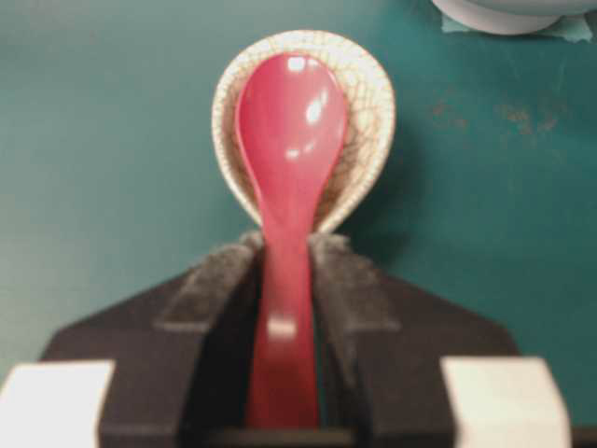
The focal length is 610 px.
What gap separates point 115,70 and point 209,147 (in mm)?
63

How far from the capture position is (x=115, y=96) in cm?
25.7

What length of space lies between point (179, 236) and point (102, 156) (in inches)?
2.01

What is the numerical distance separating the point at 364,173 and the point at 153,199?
0.082 m

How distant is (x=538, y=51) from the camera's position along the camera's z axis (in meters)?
0.269

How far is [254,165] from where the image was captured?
0.603 ft

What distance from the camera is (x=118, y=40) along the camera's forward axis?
0.904 feet

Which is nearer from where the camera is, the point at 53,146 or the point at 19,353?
the point at 19,353

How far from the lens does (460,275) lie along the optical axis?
0.685 ft

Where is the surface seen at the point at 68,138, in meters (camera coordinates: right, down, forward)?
(-0.091, -0.038, 0.244)

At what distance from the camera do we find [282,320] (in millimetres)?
156

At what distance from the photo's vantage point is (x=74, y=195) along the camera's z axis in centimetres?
22.9

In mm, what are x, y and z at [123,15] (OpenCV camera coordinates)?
(-80, -102, 285)

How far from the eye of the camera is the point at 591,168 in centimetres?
23.3

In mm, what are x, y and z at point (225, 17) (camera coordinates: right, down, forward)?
(-33, -101, 283)

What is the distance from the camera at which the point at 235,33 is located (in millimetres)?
277

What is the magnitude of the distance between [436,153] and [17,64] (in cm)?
18.5

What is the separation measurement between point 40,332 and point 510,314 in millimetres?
155

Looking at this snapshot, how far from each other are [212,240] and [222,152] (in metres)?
0.036

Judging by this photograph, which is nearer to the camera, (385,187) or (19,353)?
(19,353)

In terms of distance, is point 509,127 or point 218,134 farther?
point 509,127
